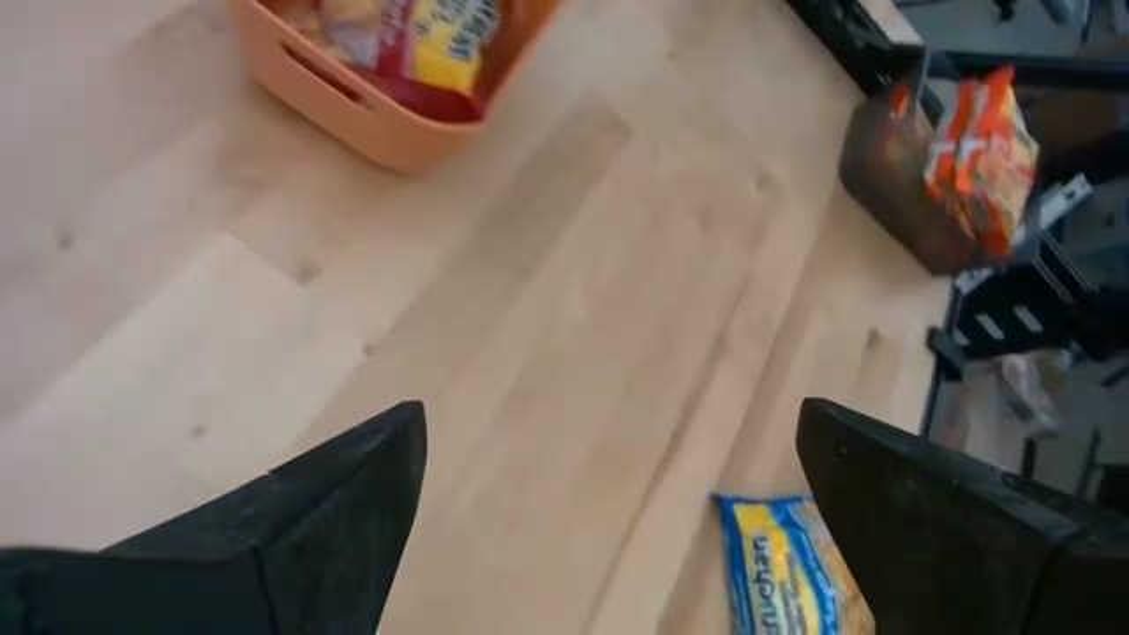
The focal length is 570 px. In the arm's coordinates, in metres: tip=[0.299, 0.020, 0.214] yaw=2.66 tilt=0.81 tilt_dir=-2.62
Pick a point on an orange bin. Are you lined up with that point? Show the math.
Orange bin: at (397, 138)
Spot straight below the gripper: (380, 471)
Offset right in the picture ~ -0.018 m (measured in the arm's xy plane; from this camera angle, the point appears right of the landing spot)
Offset up in the picture ~ 0.159 m
Picture right, in the arm's axes = (cos(yaw), sin(yaw)) = (cos(2.66), sin(2.66)) = (-0.886, 0.463)
Picture up, in the arm's axes = (-sin(yaw), cos(yaw)) = (-0.463, -0.886)
Move = offset right * picture right + offset up * picture up = -0.018 * (-0.886, 0.463) + 0.159 * (-0.463, -0.886) = (-0.058, -0.149) m
Target = tip + move = (0.299, 0.020) + (-0.058, -0.149) = (0.241, -0.129) m
Length of the move = sqrt((-0.058)**2 + (-0.149)**2) = 0.160 m
Lined up (within 0.02 m)? 0.160 >= 0.02, so no
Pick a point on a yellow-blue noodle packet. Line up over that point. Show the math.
Yellow-blue noodle packet: at (794, 590)
Spot straight below the gripper: (380, 471)
Offset right in the picture ~ 0.259 m
Offset up in the picture ~ -0.069 m
Picture right, in the arm's axes = (cos(yaw), sin(yaw)) = (cos(2.66), sin(2.66)) = (-0.886, 0.463)
Picture up, in the arm's axes = (-sin(yaw), cos(yaw)) = (-0.463, -0.886)
Move = offset right * picture right + offset up * picture up = 0.259 * (-0.886, 0.463) + (-0.069) * (-0.463, -0.886) = (-0.198, 0.181) m
Target = tip + move = (0.299, 0.020) + (-0.198, 0.181) = (0.101, 0.201) m
Length of the move = sqrt((-0.198)**2 + 0.181**2) = 0.268 m
Lined up already (within 0.02 m)? 0.268 >= 0.02, so no
